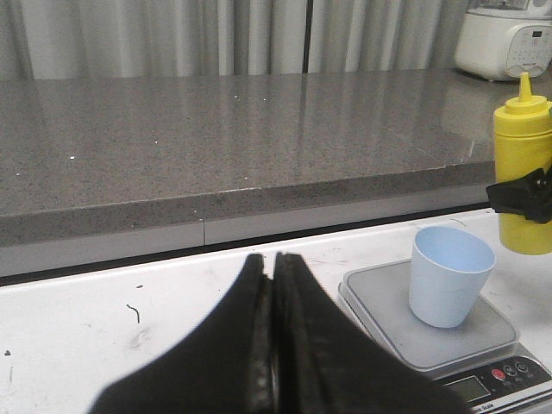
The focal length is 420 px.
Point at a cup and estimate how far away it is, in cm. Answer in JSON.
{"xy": [447, 299], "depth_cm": 40.7}
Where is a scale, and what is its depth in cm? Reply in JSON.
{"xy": [476, 358], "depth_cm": 40.9}
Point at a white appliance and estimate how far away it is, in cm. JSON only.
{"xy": [504, 42], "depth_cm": 110.2}
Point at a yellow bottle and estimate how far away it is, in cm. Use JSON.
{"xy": [522, 121], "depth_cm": 41.5}
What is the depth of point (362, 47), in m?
1.245
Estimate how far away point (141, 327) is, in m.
0.470
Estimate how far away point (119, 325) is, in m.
0.472
